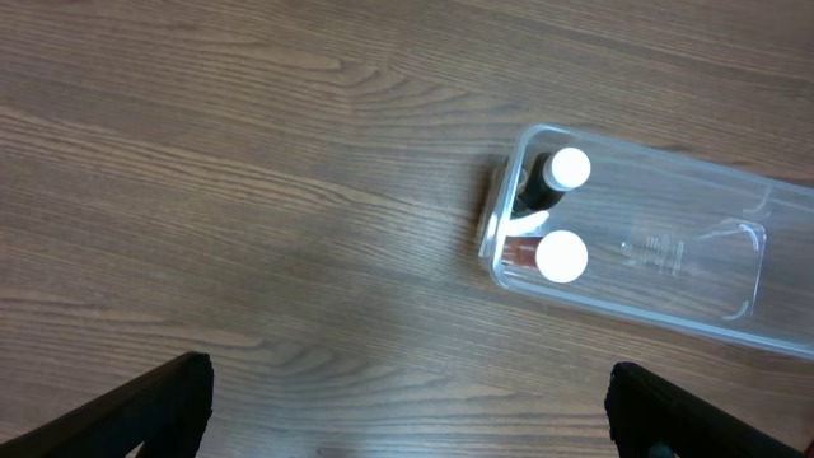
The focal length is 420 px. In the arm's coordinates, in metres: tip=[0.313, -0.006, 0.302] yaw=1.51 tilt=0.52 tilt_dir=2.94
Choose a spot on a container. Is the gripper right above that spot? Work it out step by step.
Container: at (693, 228)
Going straight down, the gripper lands at: (381, 282)
Error right in the picture ≈ 0.324 m
Error up in the picture ≈ 0.056 m
Picture right, in the arm's axes = (cos(yaw), sin(yaw)) = (cos(1.51), sin(1.51)) = (0.061, 0.998)
Picture up, in the arm's axes = (-sin(yaw), cos(yaw)) = (-0.998, 0.061)
Move = error right · picture right + error up · picture up = 0.324 · (0.061, 0.998) + 0.056 · (-0.998, 0.061) = (-0.036, 0.327) m
New position = tip + move = (0.313, -0.006) + (-0.036, 0.327) = (0.277, 0.321) m
Distance to move = √((-0.036)² + 0.327²) = 0.329 m
Lined up (within 0.02 m)? 0.329 ≥ 0.02, so no
